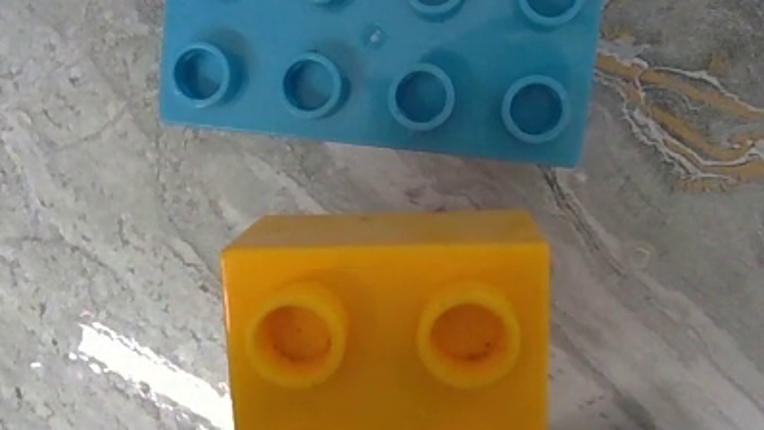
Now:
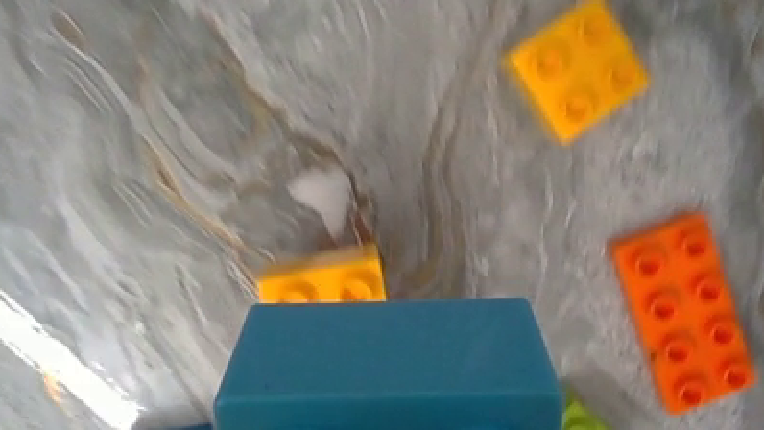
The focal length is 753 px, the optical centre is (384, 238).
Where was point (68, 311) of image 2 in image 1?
hidden
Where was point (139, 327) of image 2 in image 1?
hidden
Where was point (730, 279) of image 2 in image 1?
out of view
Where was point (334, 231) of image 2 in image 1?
out of view
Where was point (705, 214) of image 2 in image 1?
out of view
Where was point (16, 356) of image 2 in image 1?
hidden
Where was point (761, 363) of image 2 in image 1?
out of view
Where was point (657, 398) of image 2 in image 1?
out of view
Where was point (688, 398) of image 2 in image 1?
out of view
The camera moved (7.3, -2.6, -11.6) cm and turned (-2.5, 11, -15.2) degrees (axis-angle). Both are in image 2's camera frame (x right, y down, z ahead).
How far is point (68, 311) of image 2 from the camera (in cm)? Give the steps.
Match in image 1: hidden, so can't triangulate
Estimated depth ≈ 24.7 cm
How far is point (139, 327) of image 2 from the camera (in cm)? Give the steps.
Match in image 1: hidden, so can't triangulate
Estimated depth ≈ 24.9 cm
